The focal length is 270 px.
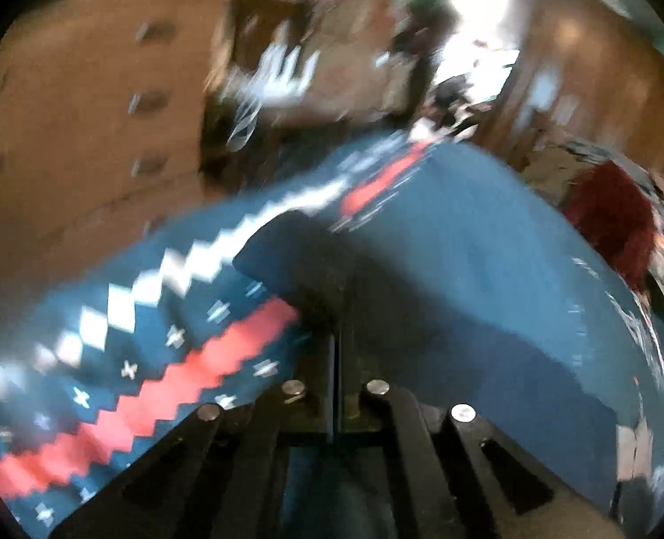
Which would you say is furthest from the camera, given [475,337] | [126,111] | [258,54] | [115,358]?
[258,54]

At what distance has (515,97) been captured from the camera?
3.837ft

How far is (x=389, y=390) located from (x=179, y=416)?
0.339ft

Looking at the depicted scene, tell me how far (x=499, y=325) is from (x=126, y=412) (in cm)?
27.1

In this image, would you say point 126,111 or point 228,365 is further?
point 126,111

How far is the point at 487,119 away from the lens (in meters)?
1.38

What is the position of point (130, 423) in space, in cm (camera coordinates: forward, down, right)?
(8.8, 7.5, -9.9)

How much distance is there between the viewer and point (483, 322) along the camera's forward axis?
196 mm

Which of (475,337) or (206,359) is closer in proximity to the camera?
(206,359)

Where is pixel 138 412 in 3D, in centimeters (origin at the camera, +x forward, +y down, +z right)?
(9.5, 7.1, -9.6)

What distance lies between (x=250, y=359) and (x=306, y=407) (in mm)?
78

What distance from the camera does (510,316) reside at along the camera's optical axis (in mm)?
210

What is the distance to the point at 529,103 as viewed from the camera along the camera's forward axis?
3.703ft

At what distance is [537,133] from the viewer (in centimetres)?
115.8

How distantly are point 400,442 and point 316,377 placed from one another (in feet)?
0.12

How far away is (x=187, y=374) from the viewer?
0.12 metres

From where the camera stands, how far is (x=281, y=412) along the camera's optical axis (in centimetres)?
6.5

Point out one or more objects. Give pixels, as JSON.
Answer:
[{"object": "wooden cabinet", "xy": [89, 120]}, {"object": "blue garment", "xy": [451, 261]}]
